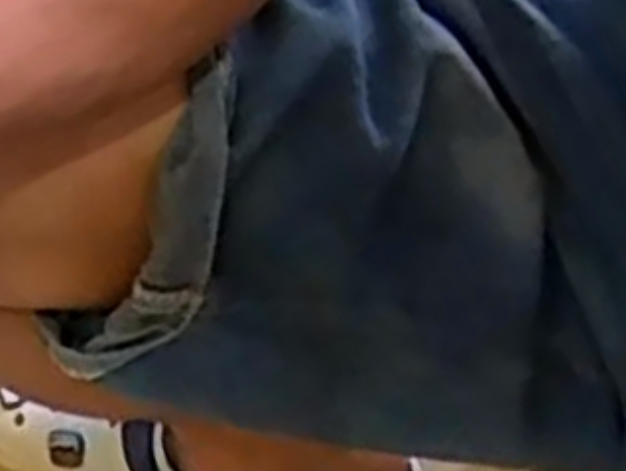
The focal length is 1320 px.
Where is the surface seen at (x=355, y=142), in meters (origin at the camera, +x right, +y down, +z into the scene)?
(0.013, -0.029, 0.420)

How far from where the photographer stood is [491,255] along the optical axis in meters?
0.47

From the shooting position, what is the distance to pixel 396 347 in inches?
19.43

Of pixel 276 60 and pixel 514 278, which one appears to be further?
pixel 514 278

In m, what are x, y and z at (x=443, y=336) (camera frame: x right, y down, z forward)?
(0.049, 0.037, 0.490)

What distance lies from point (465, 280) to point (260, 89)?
120mm

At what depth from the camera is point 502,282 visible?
47.3cm

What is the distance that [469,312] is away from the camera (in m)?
0.48

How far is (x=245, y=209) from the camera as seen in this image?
415 millimetres

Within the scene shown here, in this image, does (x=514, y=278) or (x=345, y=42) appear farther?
(x=514, y=278)

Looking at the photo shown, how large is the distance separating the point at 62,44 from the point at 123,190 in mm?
82

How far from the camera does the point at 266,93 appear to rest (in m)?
0.40

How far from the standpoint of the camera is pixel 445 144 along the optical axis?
44.6 centimetres

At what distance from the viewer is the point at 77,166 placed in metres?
0.39

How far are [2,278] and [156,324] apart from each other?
2.02 inches

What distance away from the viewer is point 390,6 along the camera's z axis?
44.1 cm

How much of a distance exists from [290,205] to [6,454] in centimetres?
39.6

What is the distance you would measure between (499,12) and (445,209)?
0.07 metres

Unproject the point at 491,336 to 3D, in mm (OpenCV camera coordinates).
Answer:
(66, 37, 488)

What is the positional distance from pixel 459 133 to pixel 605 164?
0.05 meters
